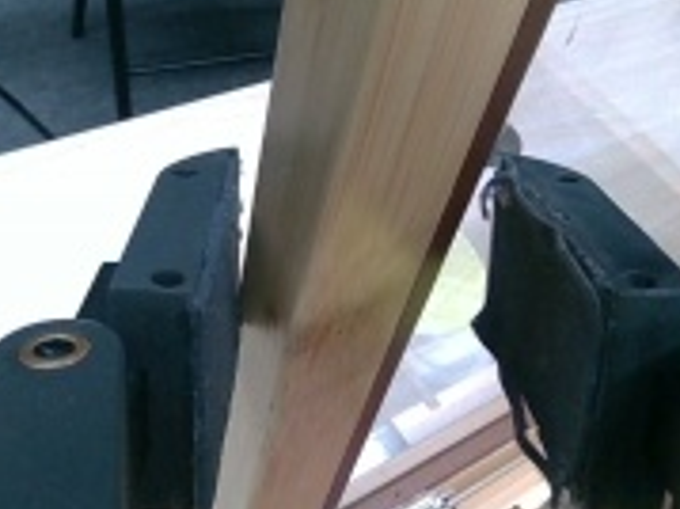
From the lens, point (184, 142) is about 16 in away.
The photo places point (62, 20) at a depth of 60 in.
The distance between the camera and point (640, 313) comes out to 3 in.
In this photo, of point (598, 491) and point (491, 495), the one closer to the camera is point (598, 491).
